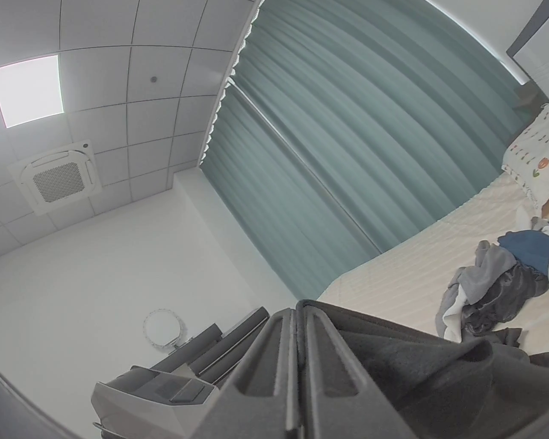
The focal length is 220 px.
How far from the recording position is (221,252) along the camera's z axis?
10.388 ft

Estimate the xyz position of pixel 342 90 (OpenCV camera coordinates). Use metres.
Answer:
(0.546, -1.048, 1.572)

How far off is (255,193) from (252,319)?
1.644 metres

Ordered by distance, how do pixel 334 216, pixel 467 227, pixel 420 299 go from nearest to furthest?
pixel 420 299, pixel 467 227, pixel 334 216

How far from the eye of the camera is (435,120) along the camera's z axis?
3.976 feet

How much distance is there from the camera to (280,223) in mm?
2772

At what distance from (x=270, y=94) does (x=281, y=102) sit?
18.1cm

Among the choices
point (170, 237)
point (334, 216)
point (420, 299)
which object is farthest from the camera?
point (170, 237)

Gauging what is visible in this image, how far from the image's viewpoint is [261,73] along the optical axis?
203.1 cm

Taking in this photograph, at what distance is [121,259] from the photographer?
280.6cm

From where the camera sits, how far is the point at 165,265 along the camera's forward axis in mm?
3027

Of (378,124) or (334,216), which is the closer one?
(378,124)

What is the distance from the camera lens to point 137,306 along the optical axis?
2615mm

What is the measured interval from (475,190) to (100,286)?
13.582 ft

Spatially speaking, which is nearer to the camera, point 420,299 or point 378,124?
point 420,299

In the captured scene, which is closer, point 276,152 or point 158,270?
point 276,152

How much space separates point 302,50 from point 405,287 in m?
1.988

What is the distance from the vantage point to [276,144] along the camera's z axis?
229.1cm

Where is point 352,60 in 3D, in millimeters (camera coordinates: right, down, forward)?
(598, -1237, 1399)

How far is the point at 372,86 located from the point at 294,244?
1.932 m

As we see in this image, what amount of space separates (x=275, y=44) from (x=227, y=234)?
2525 mm

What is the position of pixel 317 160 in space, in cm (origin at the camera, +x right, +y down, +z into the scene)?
(41.1, -55.7, 202.7)

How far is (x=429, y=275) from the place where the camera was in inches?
30.49
